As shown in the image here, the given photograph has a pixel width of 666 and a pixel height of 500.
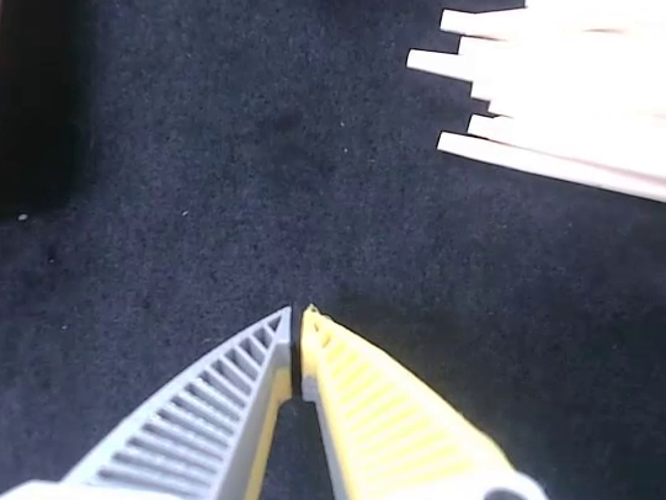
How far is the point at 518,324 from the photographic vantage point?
0.135 meters

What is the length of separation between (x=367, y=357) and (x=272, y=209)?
50mm

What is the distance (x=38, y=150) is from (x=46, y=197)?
0.043ft

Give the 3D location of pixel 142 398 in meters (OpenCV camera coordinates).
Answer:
(-0.047, 0.037, 0.139)

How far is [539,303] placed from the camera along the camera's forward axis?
0.135 meters

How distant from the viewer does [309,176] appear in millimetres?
142

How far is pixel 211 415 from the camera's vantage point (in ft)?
0.318

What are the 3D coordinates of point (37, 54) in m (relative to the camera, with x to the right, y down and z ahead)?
(-0.081, -0.053, 0.151)

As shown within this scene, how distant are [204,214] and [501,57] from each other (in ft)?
0.272

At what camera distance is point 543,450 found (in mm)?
131

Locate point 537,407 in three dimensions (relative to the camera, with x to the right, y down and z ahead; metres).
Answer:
(0.048, 0.037, 0.133)

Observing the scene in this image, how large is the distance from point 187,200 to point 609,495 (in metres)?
0.122

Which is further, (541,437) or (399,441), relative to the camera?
(541,437)

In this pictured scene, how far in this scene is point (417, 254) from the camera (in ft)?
0.454

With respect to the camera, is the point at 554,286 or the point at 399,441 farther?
the point at 554,286

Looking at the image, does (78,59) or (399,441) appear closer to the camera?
(399,441)

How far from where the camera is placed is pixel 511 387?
0.133 metres

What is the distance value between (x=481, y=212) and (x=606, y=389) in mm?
50

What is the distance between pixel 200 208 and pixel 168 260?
0.016 metres

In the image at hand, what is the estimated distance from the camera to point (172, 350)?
0.140 metres

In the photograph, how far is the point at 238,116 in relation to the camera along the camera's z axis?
0.145 meters
